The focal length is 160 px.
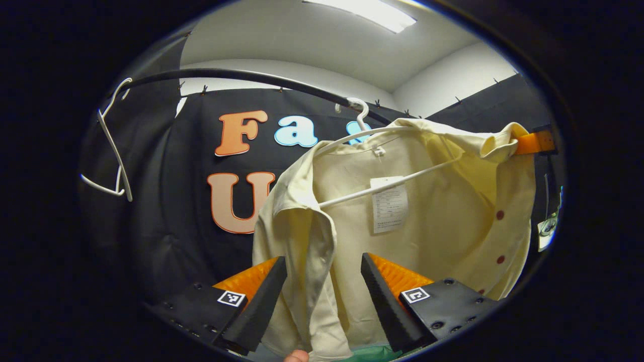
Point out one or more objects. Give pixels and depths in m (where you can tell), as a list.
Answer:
- cream shirt (427, 216)
- green strip (373, 354)
- empty white hanger (122, 170)
- black rail (241, 75): 0.157 m

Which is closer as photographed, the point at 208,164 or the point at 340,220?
the point at 340,220

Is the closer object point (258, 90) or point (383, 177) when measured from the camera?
point (383, 177)

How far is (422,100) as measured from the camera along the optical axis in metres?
1.921

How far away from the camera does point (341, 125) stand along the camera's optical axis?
35.73 inches

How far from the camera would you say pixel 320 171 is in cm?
23.2

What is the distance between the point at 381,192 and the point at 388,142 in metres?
0.096

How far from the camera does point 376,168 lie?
234 mm

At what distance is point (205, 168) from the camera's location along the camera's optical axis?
610 mm

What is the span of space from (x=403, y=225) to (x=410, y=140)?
163mm

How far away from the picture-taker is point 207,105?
701 millimetres

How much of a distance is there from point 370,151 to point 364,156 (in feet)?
0.050

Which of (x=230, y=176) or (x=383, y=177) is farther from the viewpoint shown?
(x=230, y=176)

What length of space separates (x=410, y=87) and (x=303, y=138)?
274.6 centimetres

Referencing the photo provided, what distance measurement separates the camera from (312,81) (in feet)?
5.837

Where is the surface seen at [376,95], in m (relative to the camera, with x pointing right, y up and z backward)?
(0.916, 1.660, -2.190)

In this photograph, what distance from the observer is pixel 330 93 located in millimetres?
235

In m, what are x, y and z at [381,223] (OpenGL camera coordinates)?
(0.091, -0.069, -0.223)
